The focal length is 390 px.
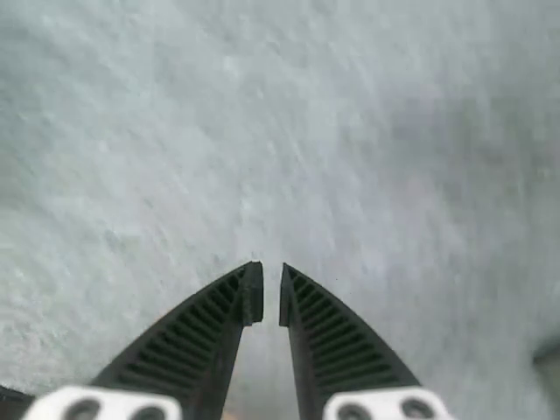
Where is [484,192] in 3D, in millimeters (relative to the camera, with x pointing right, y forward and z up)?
(112, 226, 10)

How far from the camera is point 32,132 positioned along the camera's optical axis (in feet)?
0.70

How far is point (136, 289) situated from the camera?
0.24 m

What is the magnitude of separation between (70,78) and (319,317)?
18.4cm

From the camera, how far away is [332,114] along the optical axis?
212 millimetres

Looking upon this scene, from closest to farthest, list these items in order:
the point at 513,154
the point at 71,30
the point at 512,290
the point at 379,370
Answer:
1. the point at 379,370
2. the point at 71,30
3. the point at 513,154
4. the point at 512,290

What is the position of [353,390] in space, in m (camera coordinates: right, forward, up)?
(0.013, 0.080, -0.036)

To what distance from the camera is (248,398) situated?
267 millimetres

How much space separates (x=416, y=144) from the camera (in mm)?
217

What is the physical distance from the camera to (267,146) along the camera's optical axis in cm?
21.7

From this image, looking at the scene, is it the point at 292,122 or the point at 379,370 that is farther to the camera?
the point at 292,122

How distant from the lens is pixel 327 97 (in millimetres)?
209

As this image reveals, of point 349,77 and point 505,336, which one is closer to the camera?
point 349,77

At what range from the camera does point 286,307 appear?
0.406 feet

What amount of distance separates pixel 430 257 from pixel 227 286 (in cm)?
15.8

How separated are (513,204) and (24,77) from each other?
0.28m

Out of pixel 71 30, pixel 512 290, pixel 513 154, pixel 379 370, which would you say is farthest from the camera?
pixel 512 290

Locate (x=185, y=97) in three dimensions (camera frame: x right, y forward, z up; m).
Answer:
(-0.055, 0.208, 0.059)

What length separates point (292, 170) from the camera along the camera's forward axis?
221 mm

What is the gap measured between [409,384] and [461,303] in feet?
0.61

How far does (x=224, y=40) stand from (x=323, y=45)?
5.0cm

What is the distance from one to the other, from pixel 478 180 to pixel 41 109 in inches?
9.49

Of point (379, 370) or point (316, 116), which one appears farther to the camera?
point (316, 116)
